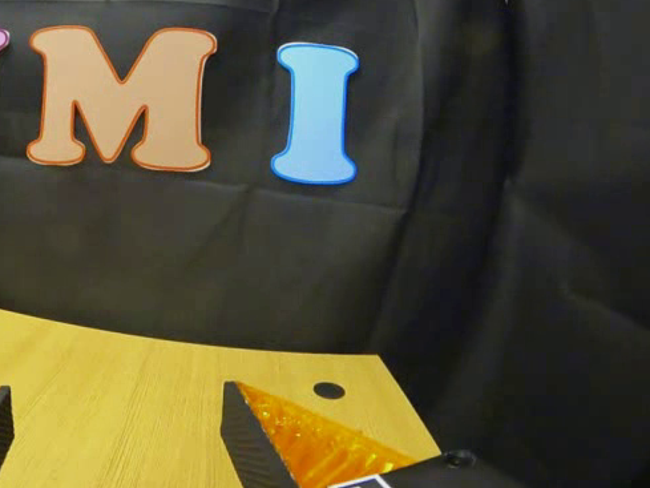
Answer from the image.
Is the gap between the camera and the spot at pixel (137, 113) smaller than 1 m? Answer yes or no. yes
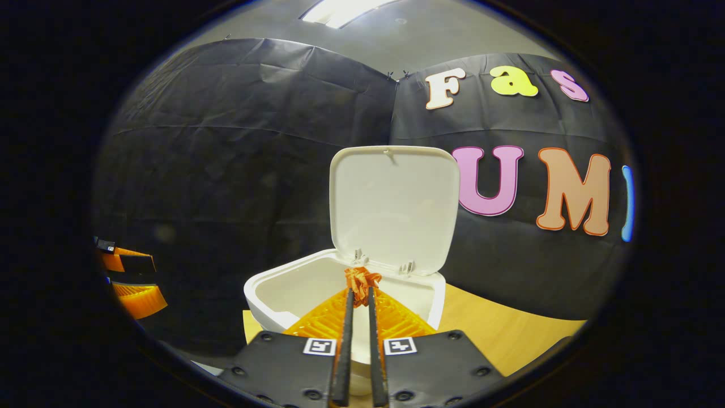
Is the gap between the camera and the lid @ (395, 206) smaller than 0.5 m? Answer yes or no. yes
